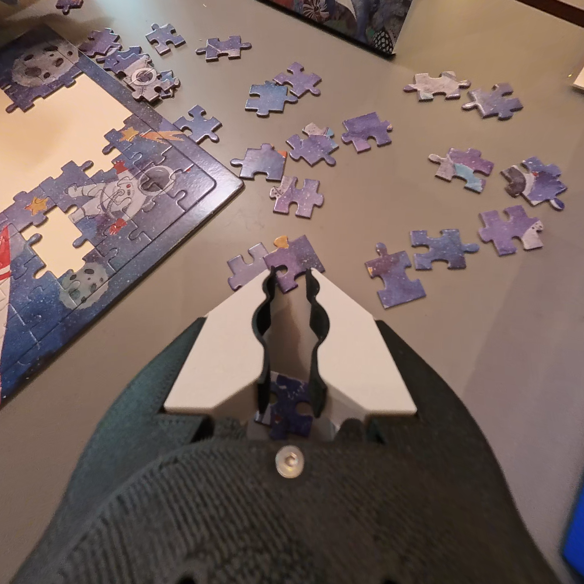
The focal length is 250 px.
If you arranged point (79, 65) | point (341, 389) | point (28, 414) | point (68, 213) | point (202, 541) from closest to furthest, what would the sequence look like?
point (202, 541), point (341, 389), point (28, 414), point (68, 213), point (79, 65)

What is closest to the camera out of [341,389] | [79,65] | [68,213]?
[341,389]

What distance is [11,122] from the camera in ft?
0.701

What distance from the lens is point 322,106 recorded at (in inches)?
7.80

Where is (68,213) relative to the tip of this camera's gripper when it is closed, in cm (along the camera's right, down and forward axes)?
(-16.8, -4.5, 3.2)

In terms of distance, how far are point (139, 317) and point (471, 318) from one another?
0.205 m

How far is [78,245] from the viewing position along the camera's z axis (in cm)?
17.5

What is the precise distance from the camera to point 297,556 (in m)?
0.039

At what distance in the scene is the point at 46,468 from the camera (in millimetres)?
136

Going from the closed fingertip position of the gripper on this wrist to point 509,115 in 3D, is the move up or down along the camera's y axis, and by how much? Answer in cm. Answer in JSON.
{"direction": "up", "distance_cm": 11.6}

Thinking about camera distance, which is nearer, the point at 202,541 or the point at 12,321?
the point at 202,541

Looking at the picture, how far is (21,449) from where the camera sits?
0.140 m

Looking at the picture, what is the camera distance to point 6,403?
0.147 meters

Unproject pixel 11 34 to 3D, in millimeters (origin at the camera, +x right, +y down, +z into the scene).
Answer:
(-286, -262, 249)

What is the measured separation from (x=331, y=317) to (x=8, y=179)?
28.1 centimetres

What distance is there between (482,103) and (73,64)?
35.9cm

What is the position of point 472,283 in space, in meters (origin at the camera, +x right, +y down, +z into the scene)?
(0.111, -0.006, 0.151)

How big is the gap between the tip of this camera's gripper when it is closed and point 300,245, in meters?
0.021

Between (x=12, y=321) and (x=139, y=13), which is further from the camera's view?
(x=139, y=13)

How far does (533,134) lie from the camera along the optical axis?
17.7 cm

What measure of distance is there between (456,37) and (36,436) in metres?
0.422

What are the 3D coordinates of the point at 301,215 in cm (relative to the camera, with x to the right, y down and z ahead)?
(0.6, -5.3, 17.0)

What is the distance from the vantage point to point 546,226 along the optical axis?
15.8 centimetres

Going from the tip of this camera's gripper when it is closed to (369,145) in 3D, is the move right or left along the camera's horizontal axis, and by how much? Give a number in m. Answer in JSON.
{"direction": "right", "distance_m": 0.058}

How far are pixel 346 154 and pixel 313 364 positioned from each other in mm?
169

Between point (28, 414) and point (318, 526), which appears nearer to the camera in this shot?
point (318, 526)

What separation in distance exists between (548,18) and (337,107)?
0.655 feet
